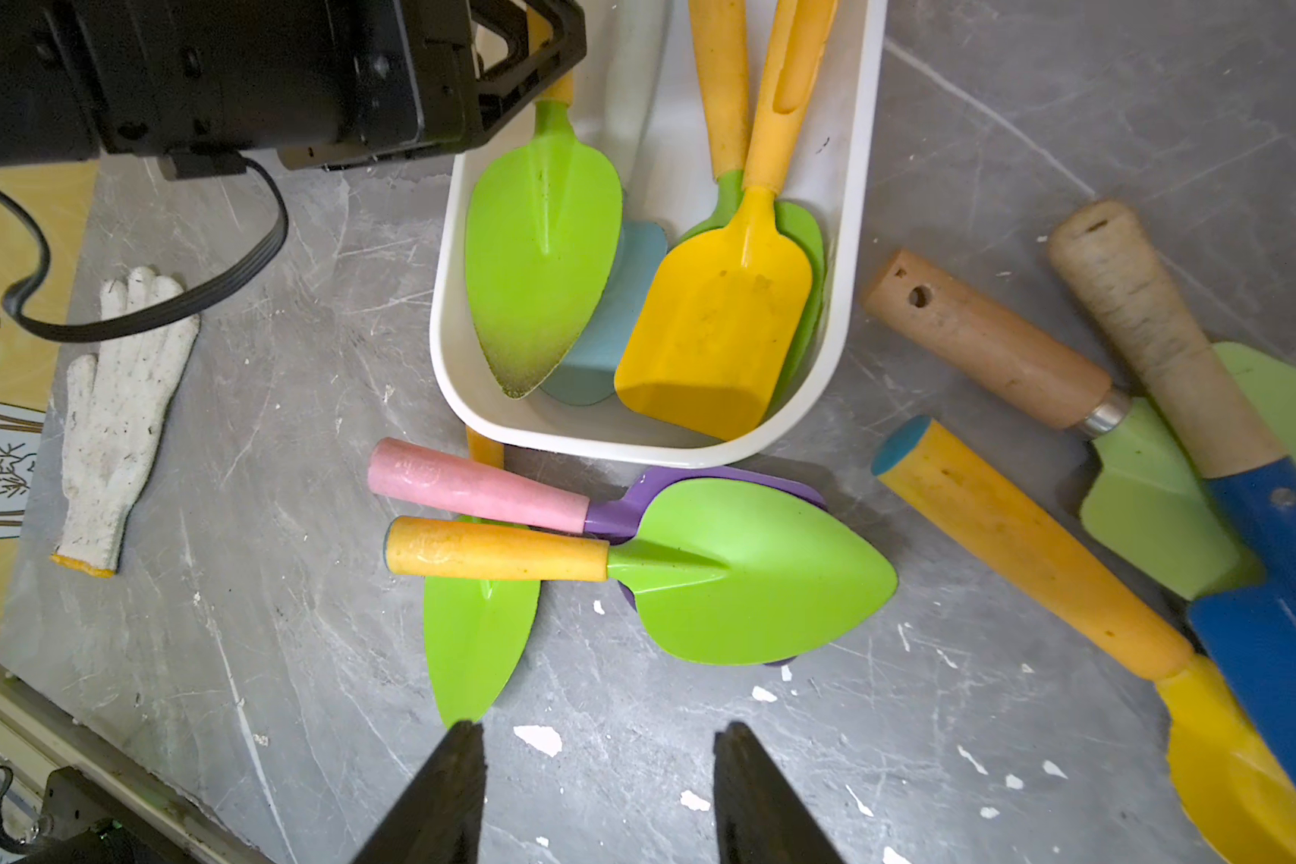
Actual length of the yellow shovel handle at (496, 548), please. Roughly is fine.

around 99 millimeters

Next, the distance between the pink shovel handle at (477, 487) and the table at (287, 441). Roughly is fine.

That's roughly 189 millimeters.

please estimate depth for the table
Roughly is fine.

344 millimeters or so.

